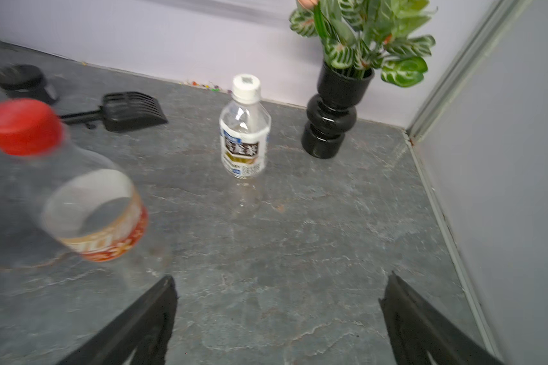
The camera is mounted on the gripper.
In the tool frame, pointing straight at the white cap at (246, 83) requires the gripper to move up.
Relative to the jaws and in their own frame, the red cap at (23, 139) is 15.0 centimeters left, 4.5 centimeters up and 5.5 centimeters forward.
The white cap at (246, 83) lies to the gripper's left.
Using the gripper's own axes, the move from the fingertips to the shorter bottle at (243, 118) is 4.1 centimeters left, 2.6 centimeters up and 17.6 centimeters forward.
